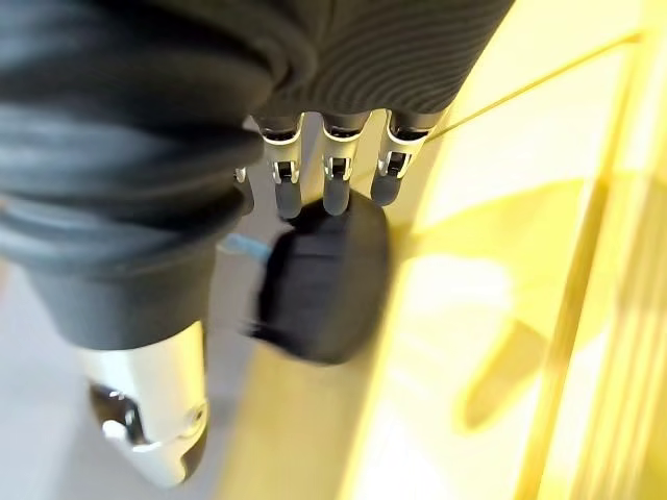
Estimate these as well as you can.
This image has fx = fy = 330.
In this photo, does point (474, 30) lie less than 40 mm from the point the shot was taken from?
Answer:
No.
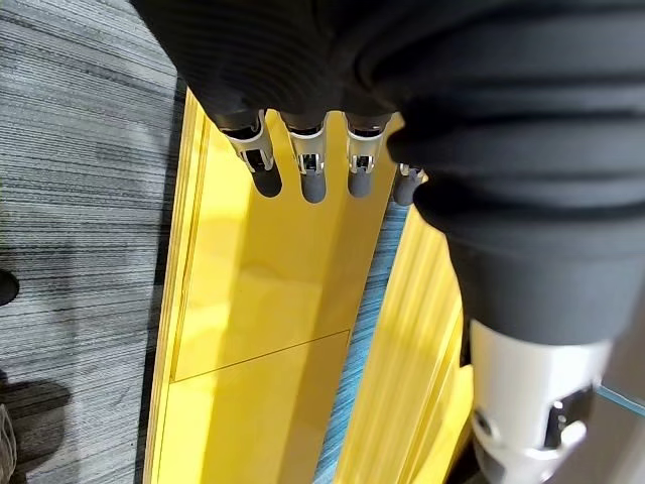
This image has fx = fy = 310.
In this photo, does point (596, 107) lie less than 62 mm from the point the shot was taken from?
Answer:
Yes.
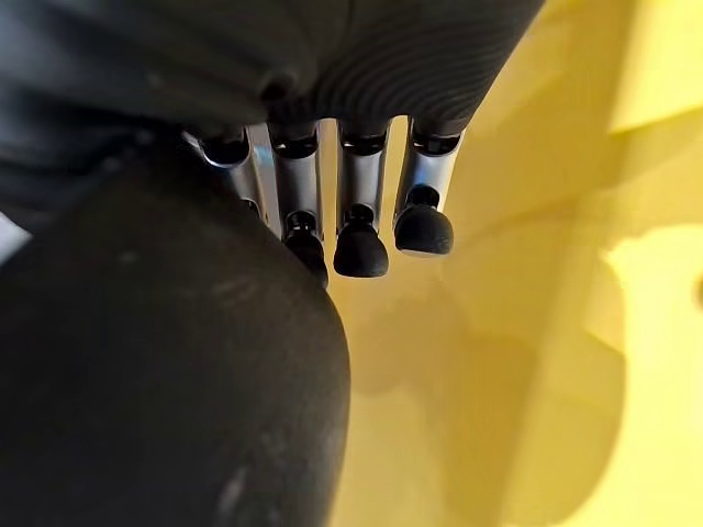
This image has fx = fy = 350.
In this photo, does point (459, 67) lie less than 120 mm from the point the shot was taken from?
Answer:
Yes.
